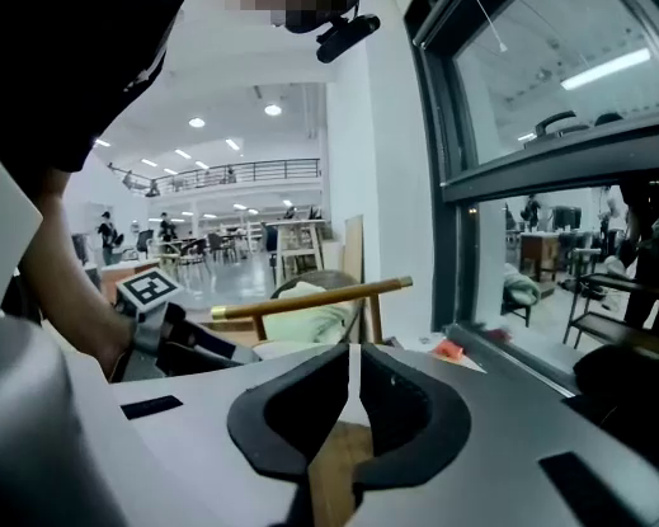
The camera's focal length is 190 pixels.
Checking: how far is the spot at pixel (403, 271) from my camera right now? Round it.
approx. 30 in
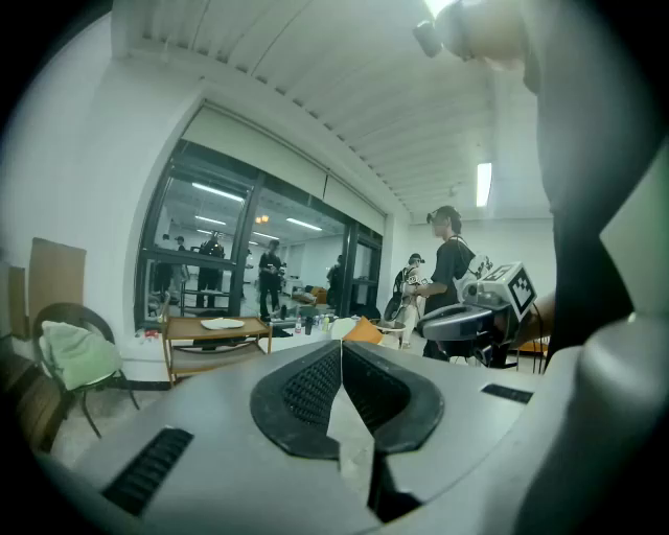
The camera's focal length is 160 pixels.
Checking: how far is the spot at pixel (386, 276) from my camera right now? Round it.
approx. 123 in
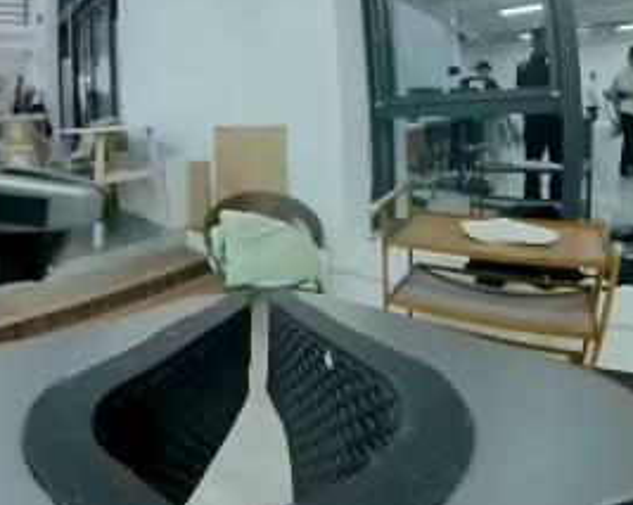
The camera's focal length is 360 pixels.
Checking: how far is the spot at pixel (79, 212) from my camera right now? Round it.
approx. 7 in
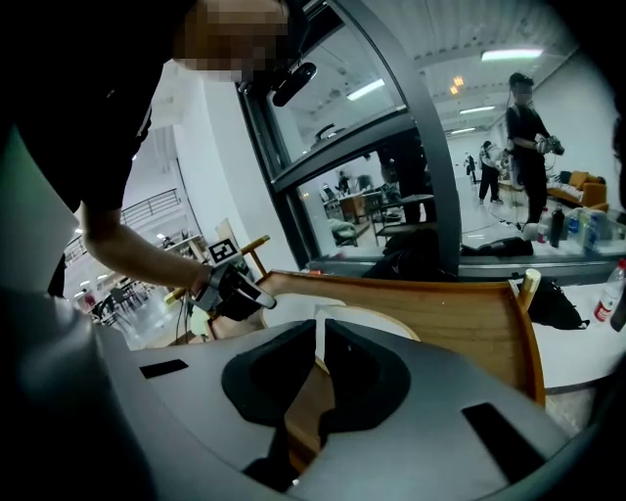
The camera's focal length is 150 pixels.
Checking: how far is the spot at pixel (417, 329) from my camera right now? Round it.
approx. 7 in
